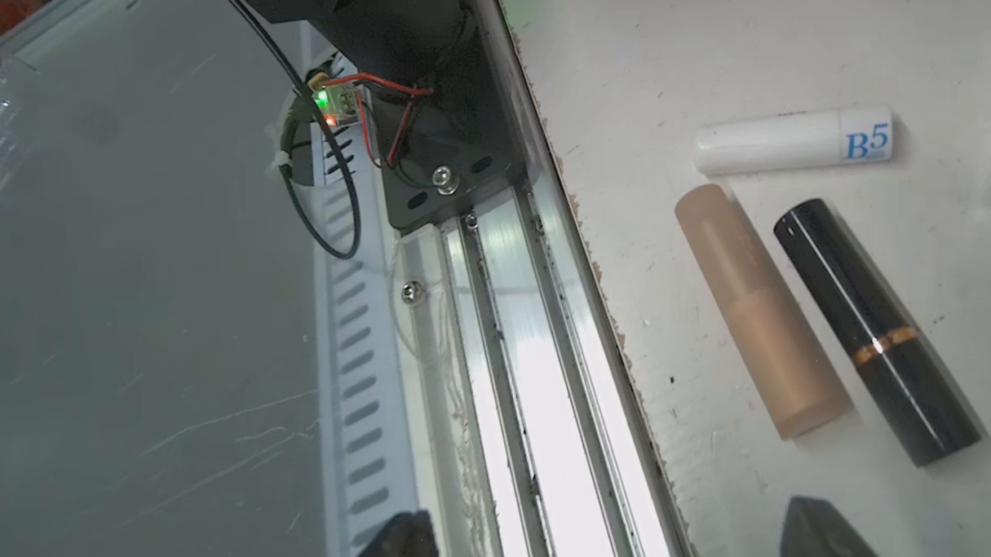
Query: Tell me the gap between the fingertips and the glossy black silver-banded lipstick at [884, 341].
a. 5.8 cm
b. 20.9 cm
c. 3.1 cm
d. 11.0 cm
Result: d.
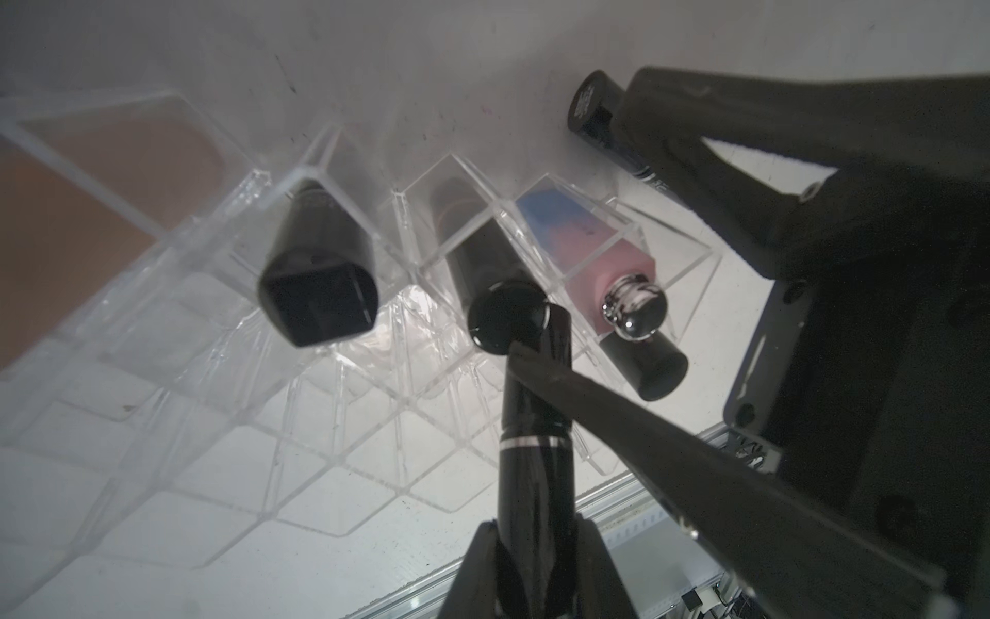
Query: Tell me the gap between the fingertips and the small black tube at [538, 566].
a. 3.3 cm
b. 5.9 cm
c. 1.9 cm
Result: c.
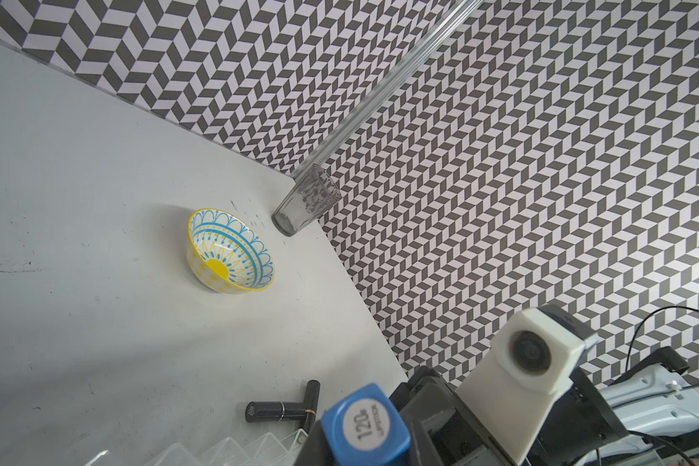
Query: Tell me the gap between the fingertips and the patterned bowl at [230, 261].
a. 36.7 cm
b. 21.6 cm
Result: a.
